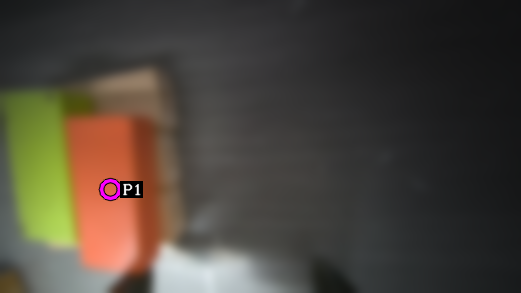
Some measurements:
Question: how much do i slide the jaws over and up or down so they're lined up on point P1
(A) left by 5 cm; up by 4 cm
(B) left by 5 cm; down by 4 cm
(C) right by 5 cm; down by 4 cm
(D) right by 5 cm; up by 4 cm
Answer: (A) left by 5 cm; up by 4 cm

